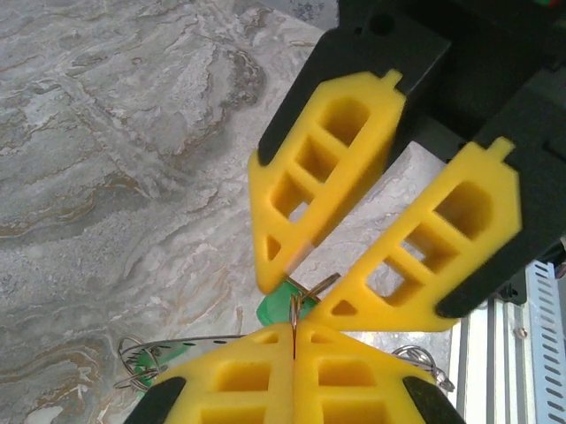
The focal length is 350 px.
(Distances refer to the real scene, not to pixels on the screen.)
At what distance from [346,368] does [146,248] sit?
27.3 centimetres

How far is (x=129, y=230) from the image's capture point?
31.2cm

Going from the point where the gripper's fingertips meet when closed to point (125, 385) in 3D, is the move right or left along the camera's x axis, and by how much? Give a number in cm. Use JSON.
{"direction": "left", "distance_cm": 12.0}

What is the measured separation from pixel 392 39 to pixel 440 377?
0.32 meters

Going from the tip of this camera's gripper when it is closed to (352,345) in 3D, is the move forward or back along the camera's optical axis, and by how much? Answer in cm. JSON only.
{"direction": "back", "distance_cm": 1.8}

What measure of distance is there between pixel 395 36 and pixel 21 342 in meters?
0.31

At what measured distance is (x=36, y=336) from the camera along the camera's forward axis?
25.4 cm

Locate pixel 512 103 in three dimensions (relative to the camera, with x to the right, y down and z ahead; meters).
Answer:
(0.047, -0.023, 0.071)

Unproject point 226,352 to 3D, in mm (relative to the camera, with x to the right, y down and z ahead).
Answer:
(-13, 30, 73)

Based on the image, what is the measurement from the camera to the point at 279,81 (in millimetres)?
462

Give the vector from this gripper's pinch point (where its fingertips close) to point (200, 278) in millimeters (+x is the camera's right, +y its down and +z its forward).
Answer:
(-78, 23, 213)

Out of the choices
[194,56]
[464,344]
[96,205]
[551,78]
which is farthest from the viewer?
[194,56]

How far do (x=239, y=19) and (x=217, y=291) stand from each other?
41.1cm

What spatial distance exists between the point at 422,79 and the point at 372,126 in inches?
0.61

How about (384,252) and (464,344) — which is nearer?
(384,252)

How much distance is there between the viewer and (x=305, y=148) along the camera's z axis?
0.298 feet

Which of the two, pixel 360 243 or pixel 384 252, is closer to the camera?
pixel 384 252

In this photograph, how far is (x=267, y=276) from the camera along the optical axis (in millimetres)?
95

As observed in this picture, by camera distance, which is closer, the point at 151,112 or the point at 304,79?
the point at 304,79

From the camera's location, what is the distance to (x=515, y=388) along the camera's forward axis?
1.071 feet

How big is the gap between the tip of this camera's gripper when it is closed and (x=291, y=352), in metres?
0.02

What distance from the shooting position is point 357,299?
86mm

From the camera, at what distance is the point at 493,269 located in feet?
0.24

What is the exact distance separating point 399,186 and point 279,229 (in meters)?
0.36

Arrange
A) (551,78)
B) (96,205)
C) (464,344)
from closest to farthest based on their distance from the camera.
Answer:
(551,78)
(96,205)
(464,344)

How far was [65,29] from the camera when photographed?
1.363 feet

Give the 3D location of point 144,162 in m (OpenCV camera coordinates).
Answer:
(-0.144, -0.051, 0.350)
